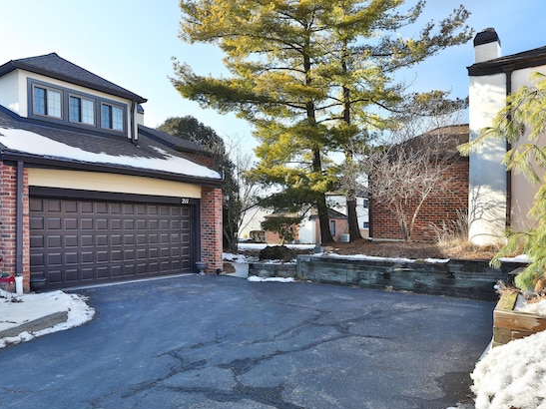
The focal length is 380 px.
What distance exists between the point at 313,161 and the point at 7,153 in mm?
8884

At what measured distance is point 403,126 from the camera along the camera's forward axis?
12008 mm

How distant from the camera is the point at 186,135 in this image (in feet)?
66.5

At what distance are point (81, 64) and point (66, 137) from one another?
4.60 meters

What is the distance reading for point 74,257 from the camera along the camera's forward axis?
351 inches

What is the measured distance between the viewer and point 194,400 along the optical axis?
3.31 metres

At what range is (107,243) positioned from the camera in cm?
959

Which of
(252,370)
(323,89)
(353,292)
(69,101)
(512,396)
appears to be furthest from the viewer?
(323,89)

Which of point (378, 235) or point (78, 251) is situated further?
point (378, 235)

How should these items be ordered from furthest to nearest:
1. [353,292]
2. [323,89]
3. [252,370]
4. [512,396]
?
[323,89] → [353,292] → [252,370] → [512,396]

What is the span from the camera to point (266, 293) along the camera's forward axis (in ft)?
27.5

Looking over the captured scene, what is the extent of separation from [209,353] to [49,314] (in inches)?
115

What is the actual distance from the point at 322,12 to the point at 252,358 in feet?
37.3

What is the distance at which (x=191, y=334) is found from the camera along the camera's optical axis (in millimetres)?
5364

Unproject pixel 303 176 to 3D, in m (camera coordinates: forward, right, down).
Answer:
(12.75, 1.02, -0.94)

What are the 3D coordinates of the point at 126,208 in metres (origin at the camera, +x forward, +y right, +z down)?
(10.05, -3.86, 0.12)

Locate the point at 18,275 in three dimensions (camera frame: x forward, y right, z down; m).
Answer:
(7.41, -4.95, 1.39)

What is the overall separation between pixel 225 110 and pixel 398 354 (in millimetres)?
10619

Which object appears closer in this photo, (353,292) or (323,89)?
(353,292)

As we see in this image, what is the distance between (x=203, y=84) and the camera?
12.7 meters

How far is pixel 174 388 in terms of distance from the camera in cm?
355

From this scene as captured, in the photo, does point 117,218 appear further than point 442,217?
No

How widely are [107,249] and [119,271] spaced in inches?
26.9
